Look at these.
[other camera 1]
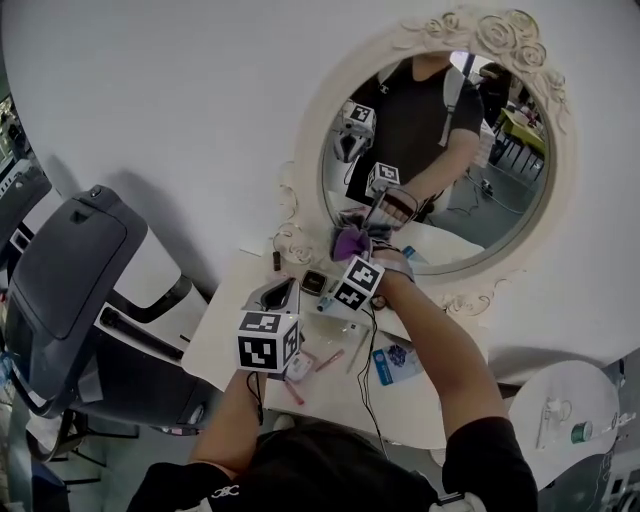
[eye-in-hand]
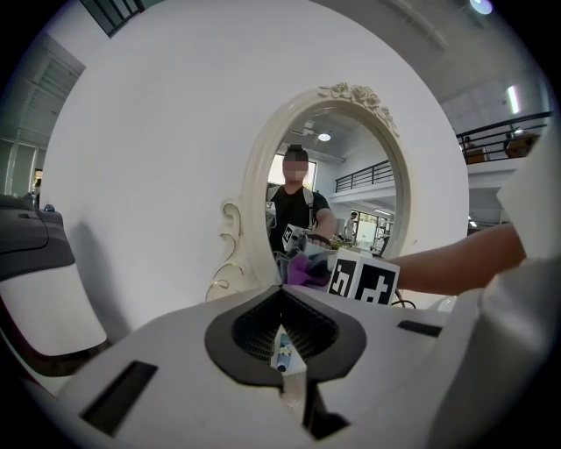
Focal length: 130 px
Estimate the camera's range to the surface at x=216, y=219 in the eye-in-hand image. roughly 259 mm
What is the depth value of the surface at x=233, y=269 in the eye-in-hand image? roughly 271 mm
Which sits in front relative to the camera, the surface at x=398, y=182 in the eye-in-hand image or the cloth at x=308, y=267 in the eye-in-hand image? the cloth at x=308, y=267 in the eye-in-hand image
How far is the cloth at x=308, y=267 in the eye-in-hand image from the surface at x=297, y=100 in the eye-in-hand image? roughly 403 mm
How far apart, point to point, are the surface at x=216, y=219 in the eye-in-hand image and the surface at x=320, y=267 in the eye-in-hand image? roughly 243 mm
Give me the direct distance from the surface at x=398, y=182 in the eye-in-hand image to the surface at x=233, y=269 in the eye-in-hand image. roughly 570 mm
